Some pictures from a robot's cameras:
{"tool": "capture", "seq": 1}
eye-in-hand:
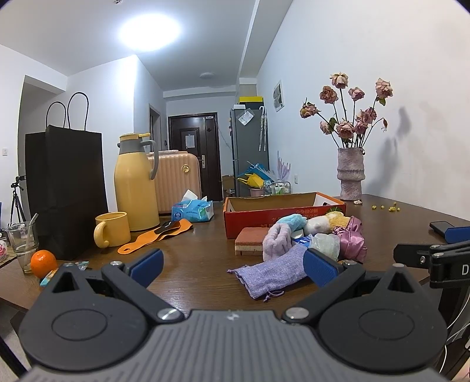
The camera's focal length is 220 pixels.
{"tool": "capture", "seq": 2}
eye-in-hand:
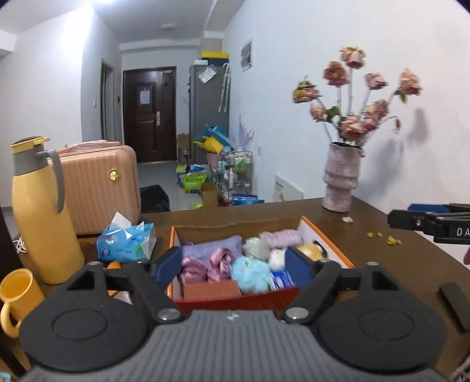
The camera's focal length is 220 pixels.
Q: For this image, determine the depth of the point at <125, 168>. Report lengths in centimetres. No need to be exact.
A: 50 centimeters
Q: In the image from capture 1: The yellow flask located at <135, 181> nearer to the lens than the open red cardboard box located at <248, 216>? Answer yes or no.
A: No
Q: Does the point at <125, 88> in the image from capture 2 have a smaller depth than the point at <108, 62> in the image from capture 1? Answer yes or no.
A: No
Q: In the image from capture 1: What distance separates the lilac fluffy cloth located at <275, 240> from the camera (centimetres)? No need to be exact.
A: 38 centimeters
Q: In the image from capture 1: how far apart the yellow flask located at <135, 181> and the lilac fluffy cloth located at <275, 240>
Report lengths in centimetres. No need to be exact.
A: 46 centimeters
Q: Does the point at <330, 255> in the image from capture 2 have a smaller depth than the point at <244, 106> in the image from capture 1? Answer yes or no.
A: Yes
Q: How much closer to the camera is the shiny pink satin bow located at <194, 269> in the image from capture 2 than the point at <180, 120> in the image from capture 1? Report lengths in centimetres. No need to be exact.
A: 445 centimeters
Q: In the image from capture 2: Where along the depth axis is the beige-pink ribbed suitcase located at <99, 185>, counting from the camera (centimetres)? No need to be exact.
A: 48 centimeters
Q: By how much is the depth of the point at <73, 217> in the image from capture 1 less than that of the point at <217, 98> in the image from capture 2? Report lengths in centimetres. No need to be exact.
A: 243 centimeters
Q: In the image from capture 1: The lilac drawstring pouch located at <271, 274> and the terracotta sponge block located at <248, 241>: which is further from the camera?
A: The terracotta sponge block
